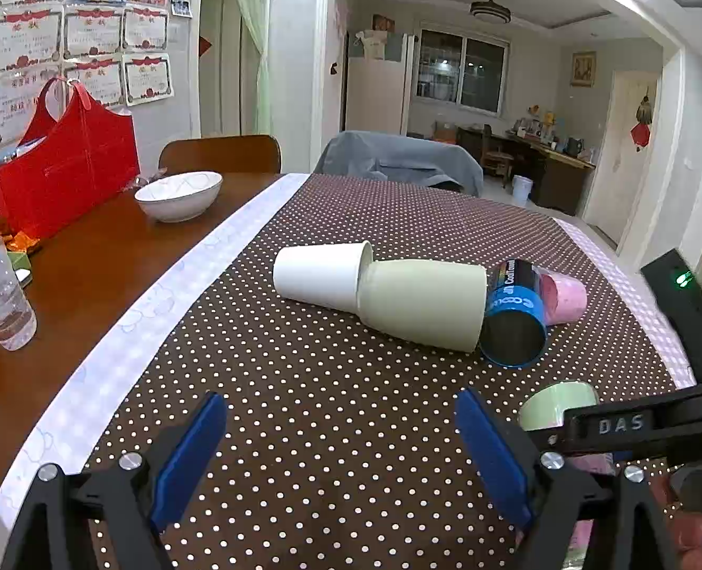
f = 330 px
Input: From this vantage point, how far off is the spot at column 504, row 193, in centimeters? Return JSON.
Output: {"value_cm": 346.8}
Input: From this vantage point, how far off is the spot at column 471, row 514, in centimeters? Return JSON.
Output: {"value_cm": 15.7}
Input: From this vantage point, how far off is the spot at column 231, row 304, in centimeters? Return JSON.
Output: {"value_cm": 31.8}
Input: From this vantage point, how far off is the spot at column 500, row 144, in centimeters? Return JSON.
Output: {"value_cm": 399.0}
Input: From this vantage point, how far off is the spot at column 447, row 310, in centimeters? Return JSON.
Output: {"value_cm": 24.8}
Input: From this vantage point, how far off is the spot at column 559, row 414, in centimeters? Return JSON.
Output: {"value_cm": 16.4}
